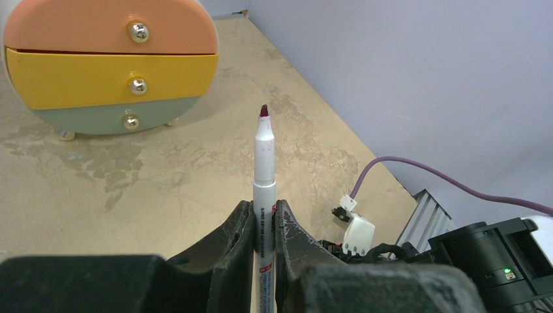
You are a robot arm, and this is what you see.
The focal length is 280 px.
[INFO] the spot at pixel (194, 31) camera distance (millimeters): 343
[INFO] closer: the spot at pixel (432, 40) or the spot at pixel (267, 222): spot at pixel (267, 222)
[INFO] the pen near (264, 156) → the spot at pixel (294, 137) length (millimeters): 522
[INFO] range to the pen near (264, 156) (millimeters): 114
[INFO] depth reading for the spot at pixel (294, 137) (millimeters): 633
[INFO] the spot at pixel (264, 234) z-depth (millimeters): 128
